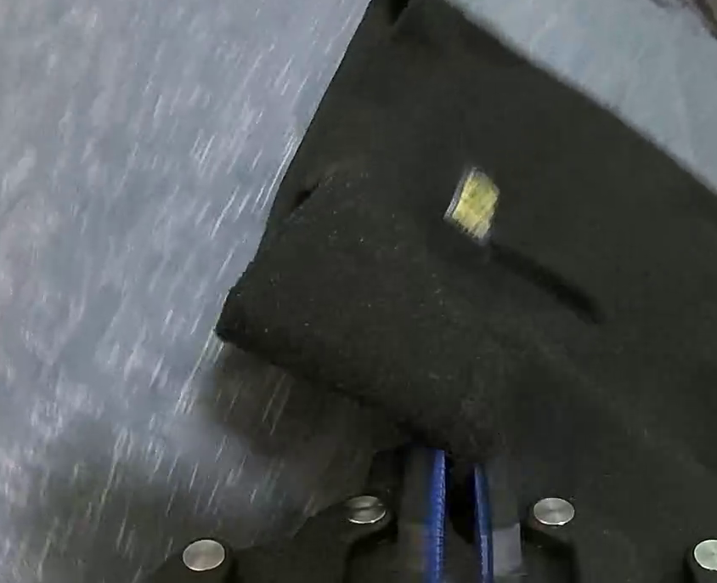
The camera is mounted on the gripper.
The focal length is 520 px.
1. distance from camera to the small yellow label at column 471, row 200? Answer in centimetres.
around 25.4 centimetres
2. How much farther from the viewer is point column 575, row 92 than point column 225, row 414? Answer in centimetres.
around 15.9 centimetres
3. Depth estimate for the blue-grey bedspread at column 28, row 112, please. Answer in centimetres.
around 18.5 centimetres
